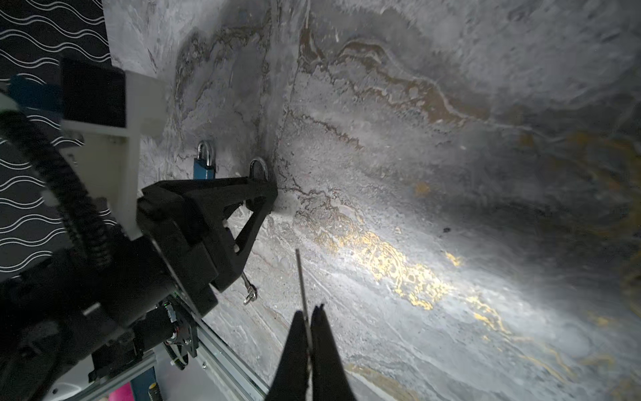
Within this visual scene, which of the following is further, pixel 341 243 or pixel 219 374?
pixel 219 374

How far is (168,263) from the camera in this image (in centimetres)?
12.5

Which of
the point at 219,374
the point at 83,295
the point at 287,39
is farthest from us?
the point at 219,374

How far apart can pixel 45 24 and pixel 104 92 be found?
70.5cm

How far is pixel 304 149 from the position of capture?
0.592 ft

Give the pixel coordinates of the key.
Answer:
(300, 277)

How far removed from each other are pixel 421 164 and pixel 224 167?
8.56 inches

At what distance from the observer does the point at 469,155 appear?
4.37 inches

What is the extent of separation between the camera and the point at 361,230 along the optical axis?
0.16m

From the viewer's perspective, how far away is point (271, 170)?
0.21m

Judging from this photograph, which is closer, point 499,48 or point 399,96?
point 499,48

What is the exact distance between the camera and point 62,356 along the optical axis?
11.2 cm

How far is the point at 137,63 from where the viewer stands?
0.42 m

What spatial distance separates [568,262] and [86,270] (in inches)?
9.19

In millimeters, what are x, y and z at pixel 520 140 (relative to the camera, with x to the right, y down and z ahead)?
(93, -22, 98)

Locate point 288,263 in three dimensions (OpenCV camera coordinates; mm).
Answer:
(-20, 62, 215)

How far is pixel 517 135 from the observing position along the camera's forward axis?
0.10 metres

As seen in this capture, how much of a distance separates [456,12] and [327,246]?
152 mm
